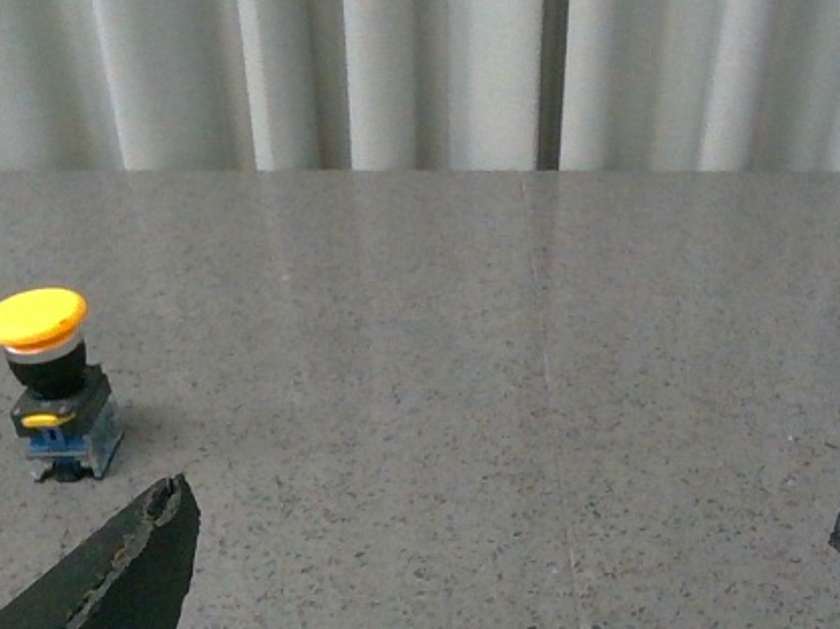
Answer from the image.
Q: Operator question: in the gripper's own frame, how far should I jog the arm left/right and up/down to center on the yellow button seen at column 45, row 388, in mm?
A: 166 to the left / 118 down
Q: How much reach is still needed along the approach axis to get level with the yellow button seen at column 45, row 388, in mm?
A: 190
